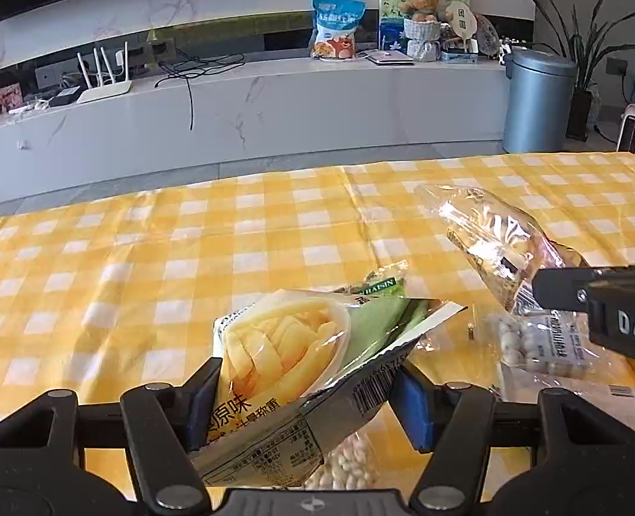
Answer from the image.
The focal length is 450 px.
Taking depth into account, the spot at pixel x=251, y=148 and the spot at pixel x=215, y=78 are 0.28 meters apart.
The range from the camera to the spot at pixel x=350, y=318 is 0.14 meters.
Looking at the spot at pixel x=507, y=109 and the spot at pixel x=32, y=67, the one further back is the spot at pixel x=507, y=109.
